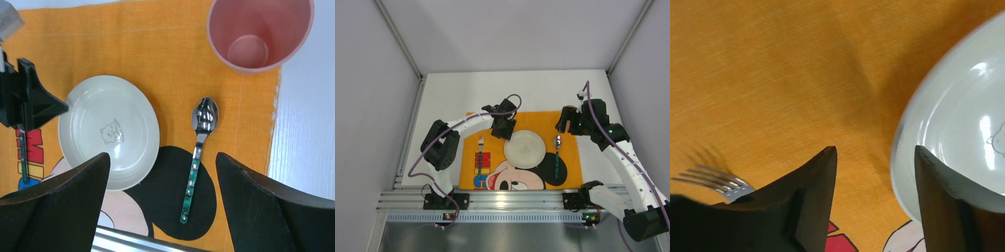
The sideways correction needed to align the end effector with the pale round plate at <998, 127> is 8.8 centimetres right.
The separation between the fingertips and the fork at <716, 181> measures 12.5 centimetres.
